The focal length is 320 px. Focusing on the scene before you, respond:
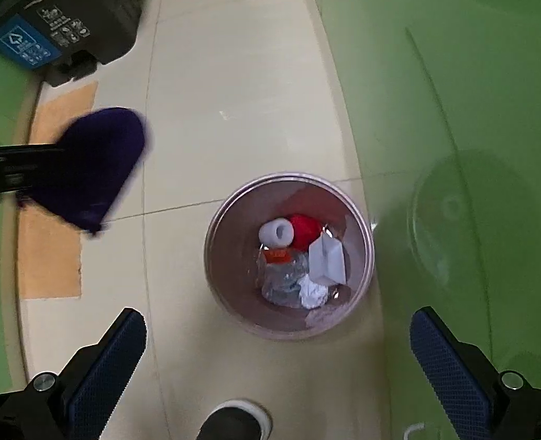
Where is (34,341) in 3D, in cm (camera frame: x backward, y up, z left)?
(-65.9, -32.8, 64.9)

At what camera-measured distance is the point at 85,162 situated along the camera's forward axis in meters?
0.145

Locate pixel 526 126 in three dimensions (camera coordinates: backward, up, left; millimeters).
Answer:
(-94, 38, -102)

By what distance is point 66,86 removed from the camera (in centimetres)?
81.0

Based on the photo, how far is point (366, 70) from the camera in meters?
0.360

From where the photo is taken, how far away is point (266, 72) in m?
0.684

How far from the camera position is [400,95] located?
0.824 feet

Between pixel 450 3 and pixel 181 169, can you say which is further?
pixel 181 169

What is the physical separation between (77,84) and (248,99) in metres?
0.584

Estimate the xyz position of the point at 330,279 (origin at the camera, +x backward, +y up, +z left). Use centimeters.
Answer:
(-51.2, -9.7, -9.7)

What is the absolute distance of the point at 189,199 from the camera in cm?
65.0

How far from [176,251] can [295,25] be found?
1.999 feet

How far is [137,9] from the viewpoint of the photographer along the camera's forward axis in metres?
0.803

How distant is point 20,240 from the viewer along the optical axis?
2.371 feet

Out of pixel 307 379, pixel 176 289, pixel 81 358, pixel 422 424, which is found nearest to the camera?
pixel 81 358

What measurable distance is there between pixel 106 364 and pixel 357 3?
403mm

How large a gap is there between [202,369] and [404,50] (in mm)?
610

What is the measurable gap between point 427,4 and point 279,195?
343 millimetres

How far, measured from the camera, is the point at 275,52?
0.693 meters

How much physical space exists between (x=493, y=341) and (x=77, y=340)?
0.802 meters

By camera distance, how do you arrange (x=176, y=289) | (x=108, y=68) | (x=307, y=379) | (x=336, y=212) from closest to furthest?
(x=336, y=212) → (x=307, y=379) → (x=176, y=289) → (x=108, y=68)

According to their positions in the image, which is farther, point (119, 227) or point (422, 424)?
point (119, 227)

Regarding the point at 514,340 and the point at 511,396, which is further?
the point at 514,340
